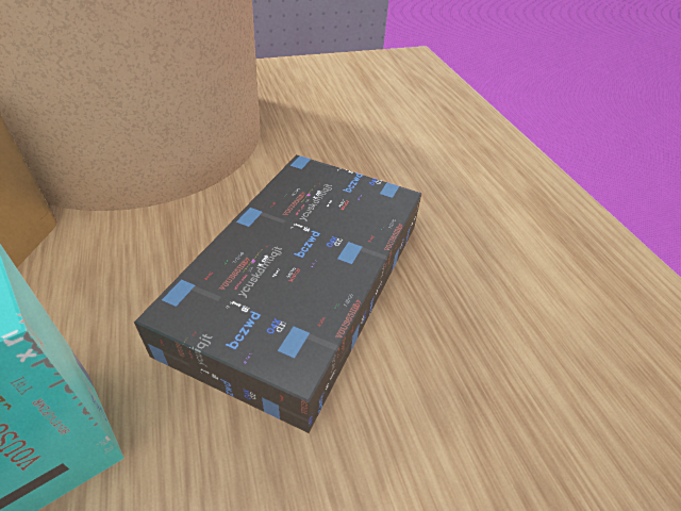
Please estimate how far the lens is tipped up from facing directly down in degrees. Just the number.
44
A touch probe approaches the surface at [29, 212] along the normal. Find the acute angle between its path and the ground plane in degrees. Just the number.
0
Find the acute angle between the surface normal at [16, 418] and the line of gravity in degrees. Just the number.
90
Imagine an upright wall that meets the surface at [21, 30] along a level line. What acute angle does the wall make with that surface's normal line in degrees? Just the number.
89
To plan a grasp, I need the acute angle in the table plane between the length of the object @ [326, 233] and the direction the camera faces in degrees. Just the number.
21
